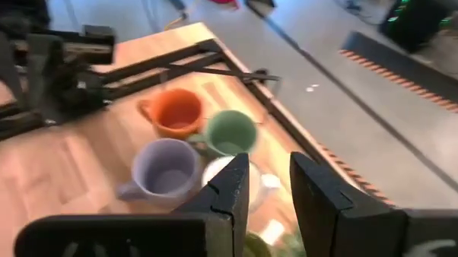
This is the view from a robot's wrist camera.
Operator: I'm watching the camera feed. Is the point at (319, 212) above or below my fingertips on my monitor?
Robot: Below.
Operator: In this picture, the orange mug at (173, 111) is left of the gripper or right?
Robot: Left.
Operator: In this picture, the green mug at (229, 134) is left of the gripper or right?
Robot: Left.
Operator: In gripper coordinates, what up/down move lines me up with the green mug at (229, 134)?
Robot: Down: 12.8 centimeters.
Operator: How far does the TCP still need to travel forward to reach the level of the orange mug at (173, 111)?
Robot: 33.3 centimeters.
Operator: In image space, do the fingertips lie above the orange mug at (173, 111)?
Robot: No.
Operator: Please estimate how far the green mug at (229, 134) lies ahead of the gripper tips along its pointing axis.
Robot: 31.6 centimeters.
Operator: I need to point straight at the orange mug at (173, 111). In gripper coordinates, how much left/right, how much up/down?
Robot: Left: 14.9 centimeters / down: 8.8 centimeters.
